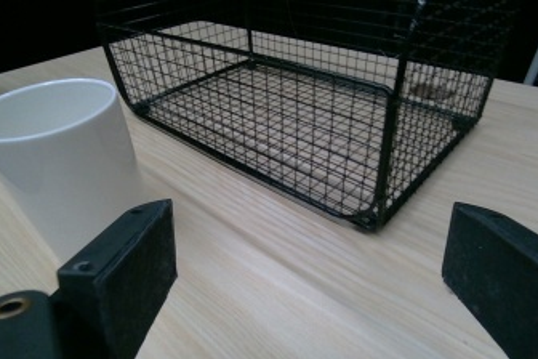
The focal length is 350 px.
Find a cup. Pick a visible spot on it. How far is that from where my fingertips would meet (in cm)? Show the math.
Where the fingertips would meet: at (302, 212), depth ≈ 11.2 cm
Cup: at (87, 165), depth ≈ 17.2 cm
Ahead = object depth - fingertip depth = 17.2 - 11.2 = 6.0 cm
Right of the fingertips ≈ -10.2 cm
Down from the fingertips ≈ -2.0 cm
Total distance = √(ahead² + right² + down²) = √(6.0² + (-10.2)² + (-2.0)²) = 12.0 cm
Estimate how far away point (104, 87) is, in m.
0.201
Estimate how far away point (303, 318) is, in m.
0.193
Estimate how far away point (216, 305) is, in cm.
20.1
